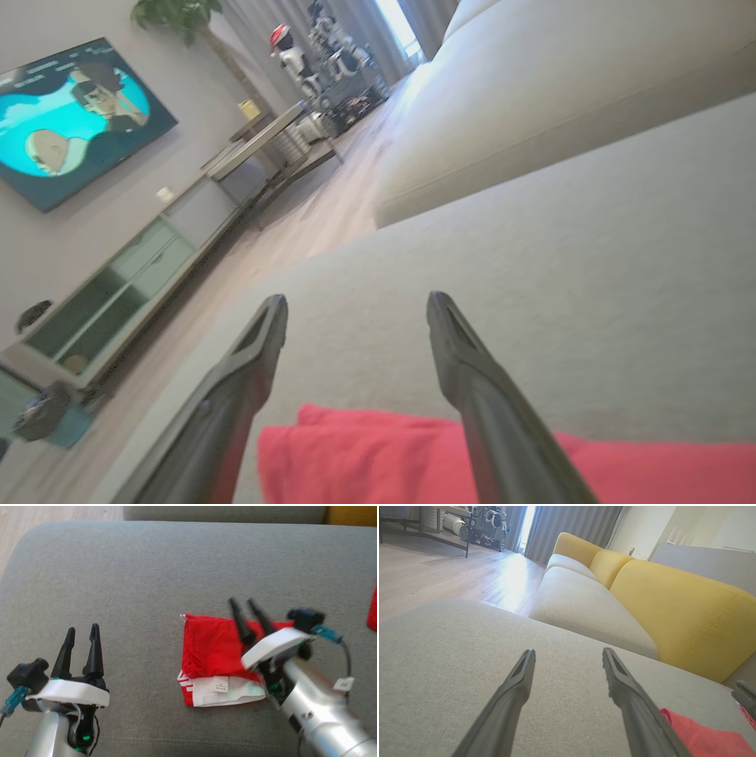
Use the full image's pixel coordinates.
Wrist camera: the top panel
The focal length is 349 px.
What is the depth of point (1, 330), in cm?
174.4
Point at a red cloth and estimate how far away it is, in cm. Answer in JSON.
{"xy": [395, 454], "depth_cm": 13.6}
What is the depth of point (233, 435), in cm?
7.0
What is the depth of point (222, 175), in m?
2.19
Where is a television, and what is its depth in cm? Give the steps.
Pixel: (51, 117)
Opposite edges: (17, 67), (94, 181)
Apparent size = sqrt((94 - 17)**2 + (181 - 67)**2) = 138 px
Real size ~ 77.8 cm
Distance = focal length * real size / apparent size = 349 * 77.8 / 138 = 196.8 cm
